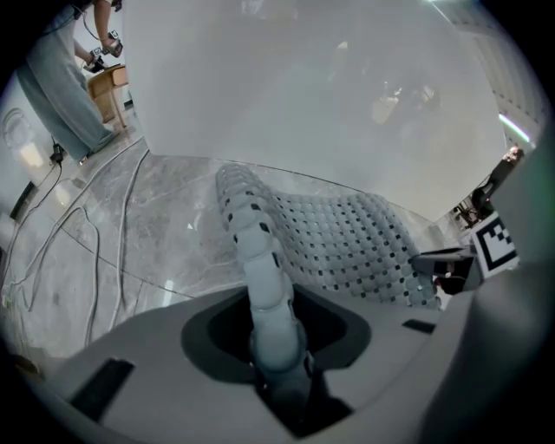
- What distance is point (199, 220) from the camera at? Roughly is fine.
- 23 cm
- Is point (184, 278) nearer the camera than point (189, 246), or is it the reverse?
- point (184, 278)
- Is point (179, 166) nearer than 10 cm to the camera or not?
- no
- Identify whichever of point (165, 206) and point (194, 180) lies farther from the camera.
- point (194, 180)
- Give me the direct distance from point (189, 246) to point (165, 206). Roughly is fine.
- 12 cm
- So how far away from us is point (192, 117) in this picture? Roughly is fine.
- 24 cm
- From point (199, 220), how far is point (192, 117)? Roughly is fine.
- 27 cm
